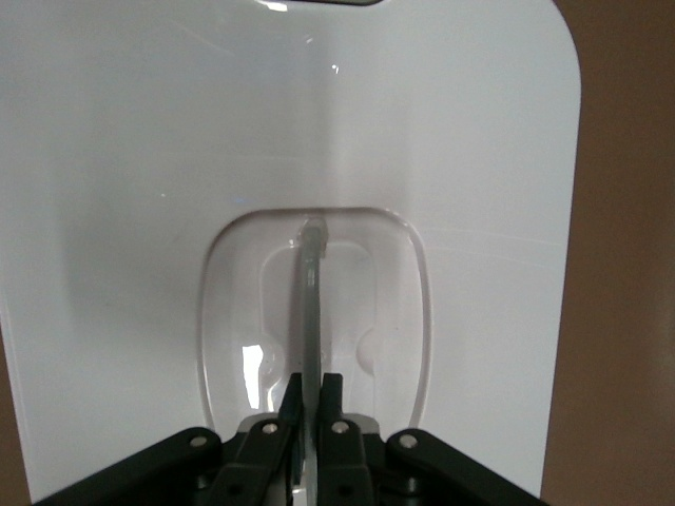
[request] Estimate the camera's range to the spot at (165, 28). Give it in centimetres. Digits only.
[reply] 16.5
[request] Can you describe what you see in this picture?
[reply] A black gripper is over a shiny white surface with rounded corners, with a clear rounded-rectangular plastic piece and a thin, pale upright strip in the middle, all against a brown background.
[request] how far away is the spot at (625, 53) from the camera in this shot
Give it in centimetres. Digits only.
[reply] 35.3
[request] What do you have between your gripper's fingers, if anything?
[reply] A thin, pale grey or translucent strip is between my fingers.
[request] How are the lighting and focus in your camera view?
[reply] The light is rather dim, with a few bright reflections on the shiny surfaces, and the image is slightly soft.
